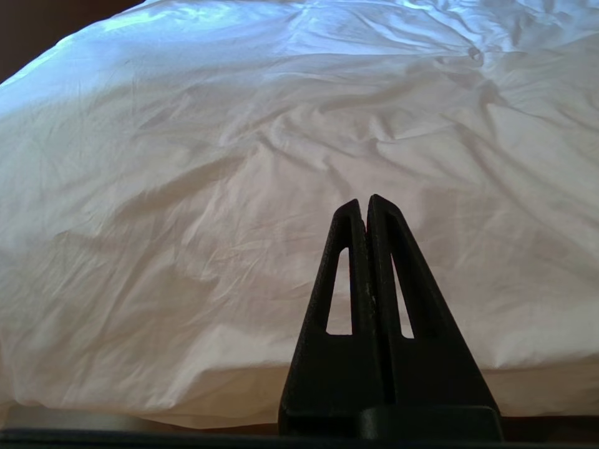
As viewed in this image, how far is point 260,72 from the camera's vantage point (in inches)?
21.61

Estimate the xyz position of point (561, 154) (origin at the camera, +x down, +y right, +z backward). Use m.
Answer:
(-0.065, 0.245, -0.368)

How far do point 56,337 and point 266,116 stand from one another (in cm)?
28.3

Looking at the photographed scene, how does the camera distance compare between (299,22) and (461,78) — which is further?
(299,22)

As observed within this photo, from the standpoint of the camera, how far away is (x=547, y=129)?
392 millimetres

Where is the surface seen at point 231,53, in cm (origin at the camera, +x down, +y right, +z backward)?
(-24.9, -9.8, -60.7)

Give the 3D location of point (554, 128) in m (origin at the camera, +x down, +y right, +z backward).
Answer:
(-0.096, 0.253, -0.392)

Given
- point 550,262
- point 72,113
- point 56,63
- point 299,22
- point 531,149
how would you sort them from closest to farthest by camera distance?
point 550,262, point 531,149, point 72,113, point 56,63, point 299,22

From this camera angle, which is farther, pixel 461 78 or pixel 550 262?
pixel 461 78

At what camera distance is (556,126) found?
0.39m

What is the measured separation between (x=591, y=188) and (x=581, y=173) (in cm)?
1.7

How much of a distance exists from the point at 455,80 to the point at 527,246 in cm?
25.9

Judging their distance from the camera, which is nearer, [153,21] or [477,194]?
[477,194]

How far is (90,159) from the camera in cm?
40.8

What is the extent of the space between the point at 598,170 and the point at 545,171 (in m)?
0.04

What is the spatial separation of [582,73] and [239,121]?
383mm

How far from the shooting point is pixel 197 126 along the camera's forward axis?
0.44 metres

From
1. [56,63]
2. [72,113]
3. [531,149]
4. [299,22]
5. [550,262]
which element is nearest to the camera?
[550,262]

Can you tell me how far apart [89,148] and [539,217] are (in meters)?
0.42

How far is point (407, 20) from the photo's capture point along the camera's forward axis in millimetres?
765

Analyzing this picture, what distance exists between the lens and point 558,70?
1.484ft

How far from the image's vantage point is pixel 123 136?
43.0cm

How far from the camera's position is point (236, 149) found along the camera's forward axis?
1.317 feet
